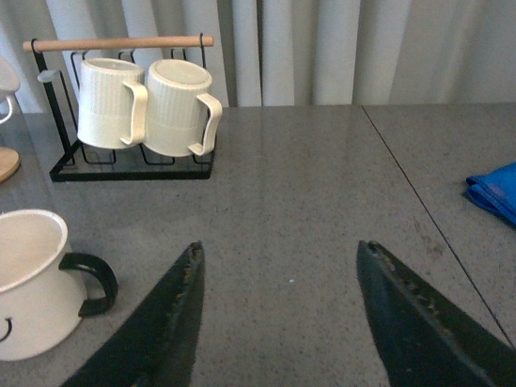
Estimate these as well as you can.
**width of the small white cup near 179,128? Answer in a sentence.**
I'd say 0.089 m.

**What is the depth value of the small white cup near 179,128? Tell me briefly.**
About 0.454 m from the camera.

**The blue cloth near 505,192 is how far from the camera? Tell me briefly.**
Looks like 0.434 m.

